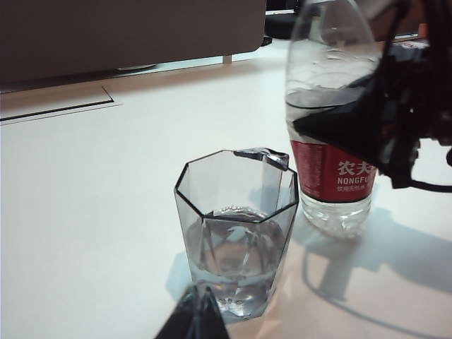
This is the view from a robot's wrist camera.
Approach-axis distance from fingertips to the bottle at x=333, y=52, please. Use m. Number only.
0.174
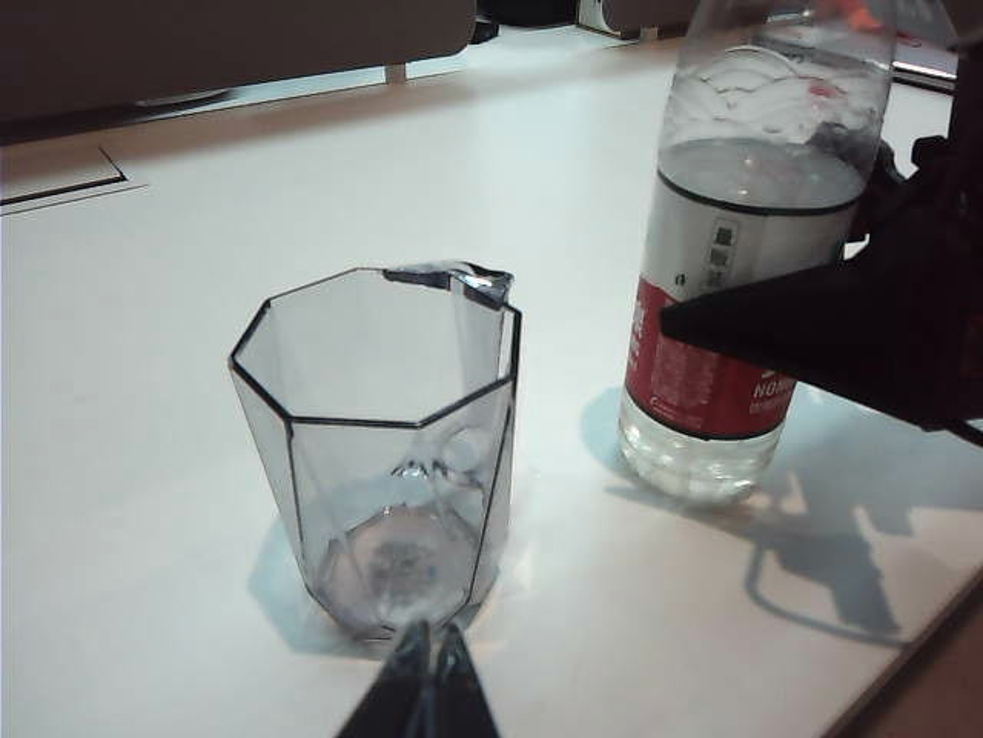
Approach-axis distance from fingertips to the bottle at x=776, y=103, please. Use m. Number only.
0.143
